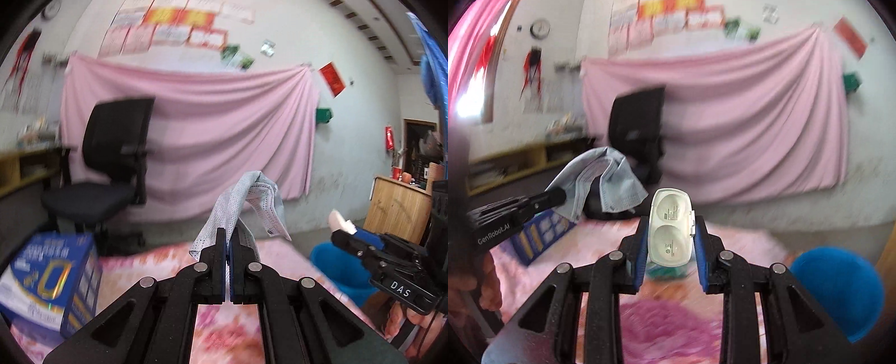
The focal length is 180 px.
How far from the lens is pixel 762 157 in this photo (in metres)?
0.953

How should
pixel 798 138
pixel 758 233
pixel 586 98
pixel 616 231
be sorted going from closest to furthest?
pixel 758 233 → pixel 616 231 → pixel 798 138 → pixel 586 98

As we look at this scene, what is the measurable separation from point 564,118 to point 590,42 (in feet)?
2.599

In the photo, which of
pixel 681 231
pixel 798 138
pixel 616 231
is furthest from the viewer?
pixel 798 138

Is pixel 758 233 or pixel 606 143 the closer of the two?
pixel 758 233

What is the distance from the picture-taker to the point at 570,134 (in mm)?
1088

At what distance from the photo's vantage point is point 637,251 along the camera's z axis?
3.18 inches

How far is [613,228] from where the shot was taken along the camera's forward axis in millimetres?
401

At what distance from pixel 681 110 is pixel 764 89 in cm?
53.6

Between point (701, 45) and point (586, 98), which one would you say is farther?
point (586, 98)

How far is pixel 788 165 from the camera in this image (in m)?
0.894

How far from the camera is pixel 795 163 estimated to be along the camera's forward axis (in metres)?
0.873

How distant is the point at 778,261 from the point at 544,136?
1.572 m

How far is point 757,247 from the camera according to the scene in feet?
0.985

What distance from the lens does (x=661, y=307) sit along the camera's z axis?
18.0 cm

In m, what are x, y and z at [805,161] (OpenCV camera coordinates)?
(0.809, -0.118, 0.838)

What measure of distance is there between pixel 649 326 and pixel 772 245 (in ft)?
0.940

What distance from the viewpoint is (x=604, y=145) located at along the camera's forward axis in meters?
1.191

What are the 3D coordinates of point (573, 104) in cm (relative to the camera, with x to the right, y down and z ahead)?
(-91.4, -71.1, 132.2)

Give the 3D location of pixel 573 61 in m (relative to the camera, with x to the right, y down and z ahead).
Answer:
(-0.905, -1.102, 1.137)

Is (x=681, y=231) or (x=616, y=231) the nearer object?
(x=681, y=231)

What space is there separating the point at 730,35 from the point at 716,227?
118.9cm

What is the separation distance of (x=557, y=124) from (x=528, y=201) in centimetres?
126.1
